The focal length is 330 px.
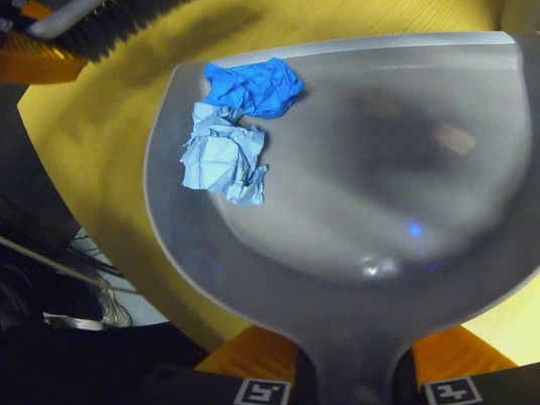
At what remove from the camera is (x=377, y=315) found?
4.36 inches

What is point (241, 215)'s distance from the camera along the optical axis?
160 millimetres

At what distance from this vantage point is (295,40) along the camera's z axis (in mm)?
202

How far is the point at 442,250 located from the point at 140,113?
24.1 cm

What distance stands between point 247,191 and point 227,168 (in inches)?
0.63

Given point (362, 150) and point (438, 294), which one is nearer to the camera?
point (438, 294)

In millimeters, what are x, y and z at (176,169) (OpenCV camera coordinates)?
(-49, -18, 161)

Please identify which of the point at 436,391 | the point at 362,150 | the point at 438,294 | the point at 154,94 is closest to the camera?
the point at 436,391

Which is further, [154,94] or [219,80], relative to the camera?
[154,94]

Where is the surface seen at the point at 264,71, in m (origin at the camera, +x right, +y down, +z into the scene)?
(-0.006, -0.076, 0.155)

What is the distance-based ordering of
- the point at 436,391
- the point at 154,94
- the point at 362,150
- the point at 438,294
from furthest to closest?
1. the point at 154,94
2. the point at 362,150
3. the point at 438,294
4. the point at 436,391

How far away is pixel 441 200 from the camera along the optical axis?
0.124 m

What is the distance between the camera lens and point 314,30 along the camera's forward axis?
198 millimetres

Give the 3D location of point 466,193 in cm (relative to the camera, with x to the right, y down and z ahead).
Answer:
(8.4, -0.2, 12.0)

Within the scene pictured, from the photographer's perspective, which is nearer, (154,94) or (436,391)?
(436,391)

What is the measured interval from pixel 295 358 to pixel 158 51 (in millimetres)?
280

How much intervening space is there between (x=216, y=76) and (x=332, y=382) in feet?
0.550

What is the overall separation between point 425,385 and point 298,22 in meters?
0.250

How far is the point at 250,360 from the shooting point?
0.094m

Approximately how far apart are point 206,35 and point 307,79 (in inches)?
5.50

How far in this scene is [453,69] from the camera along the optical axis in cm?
12.2

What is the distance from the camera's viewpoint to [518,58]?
0.349ft

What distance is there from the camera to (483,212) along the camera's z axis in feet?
0.380
